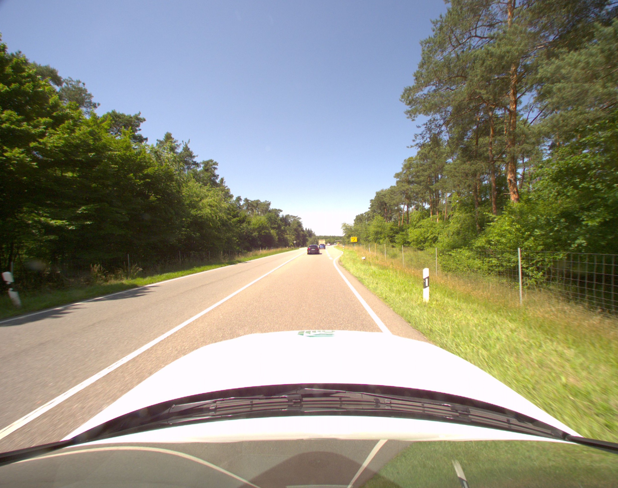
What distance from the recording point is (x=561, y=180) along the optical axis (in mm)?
7672

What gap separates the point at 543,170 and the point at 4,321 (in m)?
14.2

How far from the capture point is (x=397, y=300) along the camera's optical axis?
5889 millimetres

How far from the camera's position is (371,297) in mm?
6516

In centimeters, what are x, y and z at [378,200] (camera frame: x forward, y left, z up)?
(7527, -2119, 1359)

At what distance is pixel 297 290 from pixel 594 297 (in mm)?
9434

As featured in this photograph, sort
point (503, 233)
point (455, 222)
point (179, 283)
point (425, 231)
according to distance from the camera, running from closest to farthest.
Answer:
1. point (179, 283)
2. point (503, 233)
3. point (455, 222)
4. point (425, 231)

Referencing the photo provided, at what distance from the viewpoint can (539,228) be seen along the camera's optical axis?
292 inches

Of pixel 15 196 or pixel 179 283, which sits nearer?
pixel 179 283

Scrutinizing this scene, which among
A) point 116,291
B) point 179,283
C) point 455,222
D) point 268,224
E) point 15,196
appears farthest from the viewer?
point 268,224

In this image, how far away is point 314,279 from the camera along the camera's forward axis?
1004cm

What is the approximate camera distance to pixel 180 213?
18519mm

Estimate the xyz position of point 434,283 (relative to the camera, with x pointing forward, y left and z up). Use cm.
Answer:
(781, -410, -136)

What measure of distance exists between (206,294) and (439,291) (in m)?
7.37

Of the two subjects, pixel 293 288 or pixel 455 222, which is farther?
pixel 455 222

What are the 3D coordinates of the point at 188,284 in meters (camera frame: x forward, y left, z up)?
(9.04, 4.88, -1.63)

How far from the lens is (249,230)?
52.1 metres

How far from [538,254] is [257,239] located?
49523 mm

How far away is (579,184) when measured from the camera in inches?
258

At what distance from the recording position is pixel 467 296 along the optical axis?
637 centimetres

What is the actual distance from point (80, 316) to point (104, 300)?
5.46ft

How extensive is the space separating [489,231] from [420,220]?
3001 cm
